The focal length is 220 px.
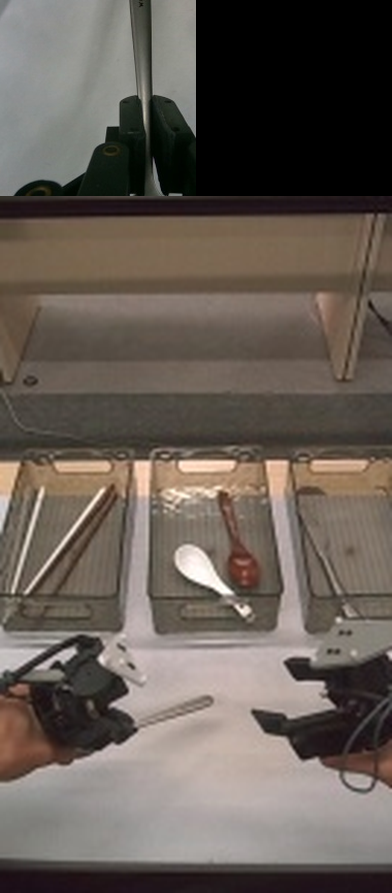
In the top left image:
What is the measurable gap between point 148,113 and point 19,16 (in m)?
0.14

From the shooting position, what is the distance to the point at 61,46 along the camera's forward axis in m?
0.17

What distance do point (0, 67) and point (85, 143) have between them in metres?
0.09

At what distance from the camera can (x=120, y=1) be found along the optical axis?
171 millimetres

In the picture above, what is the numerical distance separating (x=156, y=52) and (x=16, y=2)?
0.11 meters

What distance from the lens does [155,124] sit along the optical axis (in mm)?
82

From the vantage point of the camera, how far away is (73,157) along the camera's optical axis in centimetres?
16.0

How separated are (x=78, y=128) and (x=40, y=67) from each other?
5.3 cm

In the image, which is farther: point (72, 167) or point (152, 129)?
point (72, 167)

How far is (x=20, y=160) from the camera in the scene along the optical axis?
0.540 ft

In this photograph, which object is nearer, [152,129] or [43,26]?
[152,129]

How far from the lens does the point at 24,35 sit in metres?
0.18

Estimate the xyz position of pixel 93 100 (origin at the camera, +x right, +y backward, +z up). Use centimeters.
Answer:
(-0.3, -16.4, -0.2)

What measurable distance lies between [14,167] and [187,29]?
0.528 feet

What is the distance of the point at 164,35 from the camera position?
0.16 metres

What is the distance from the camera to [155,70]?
16.1cm

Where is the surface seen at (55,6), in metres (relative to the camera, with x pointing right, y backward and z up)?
(-0.032, -0.176, 0.070)

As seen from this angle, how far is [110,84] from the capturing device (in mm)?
164

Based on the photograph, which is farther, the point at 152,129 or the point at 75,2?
the point at 75,2

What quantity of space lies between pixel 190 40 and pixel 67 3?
0.10m

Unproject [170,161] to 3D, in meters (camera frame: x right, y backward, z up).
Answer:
(0.023, -0.068, -0.020)
